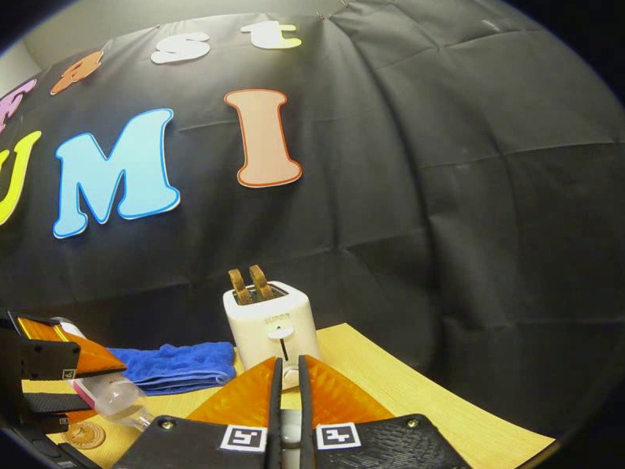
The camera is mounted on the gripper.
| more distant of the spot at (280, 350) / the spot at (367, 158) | the spot at (367, 158) |
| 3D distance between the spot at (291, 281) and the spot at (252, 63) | 0.75 meters |
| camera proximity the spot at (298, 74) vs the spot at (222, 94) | the spot at (222, 94) |
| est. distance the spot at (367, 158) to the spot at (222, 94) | 0.44 meters |
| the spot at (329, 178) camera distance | 0.64 meters |
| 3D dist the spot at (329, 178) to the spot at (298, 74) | 0.42 meters |
